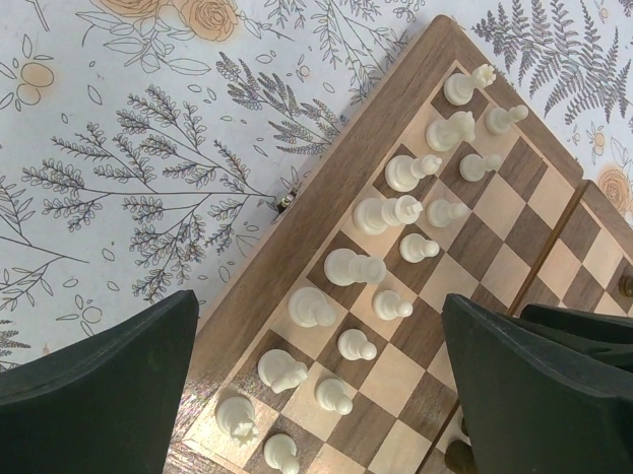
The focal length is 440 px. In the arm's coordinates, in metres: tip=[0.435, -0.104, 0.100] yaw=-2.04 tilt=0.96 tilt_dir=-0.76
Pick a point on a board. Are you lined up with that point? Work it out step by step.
Board: pixel (375, 447)
Where the gripper would land, going straight down: (269, 290)
Gap right in the image ≈ 0.059 m
Gap up in the image ≈ -0.086 m
Image right, in the arm's axes = (cos(yaw), sin(yaw)) = (cos(-2.04), sin(-2.04)) = (-0.452, -0.892)
Image up, in the arm's axes = (-sin(yaw), cos(yaw)) = (0.892, -0.452)
Move = gap right * image right + gap up * image up = 0.059 * (-0.452, -0.892) + (-0.086) * (0.892, -0.452) = (-0.103, -0.014) m
Goal = tip + move = (0.435, -0.104) + (-0.103, -0.014) = (0.332, -0.118) m
Distance to move = sqrt((-0.103)^2 + (-0.014)^2) = 0.104 m
Lined up (within 0.02 m)? 0.104 >= 0.02, so no
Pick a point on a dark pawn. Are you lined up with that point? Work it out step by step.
Dark pawn: pixel (632, 286)
Where the gripper would land, going straight down: (269, 290)
Gap right in the image ≈ 0.252 m
Gap up in the image ≈ -0.002 m
Image right, in the arm's axes = (cos(yaw), sin(yaw)) = (cos(-2.04), sin(-2.04)) = (-0.452, -0.892)
Image up, in the arm's axes = (-sin(yaw), cos(yaw)) = (0.892, -0.452)
Move = gap right * image right + gap up * image up = 0.252 * (-0.452, -0.892) + (-0.002) * (0.892, -0.452) = (-0.116, -0.224) m
Goal = tip + move = (0.435, -0.104) + (-0.116, -0.224) = (0.319, -0.328) m
Distance to move = sqrt((-0.116)^2 + (-0.224)^2) = 0.252 m
Lined up (within 0.02 m)? 0.252 >= 0.02, so no
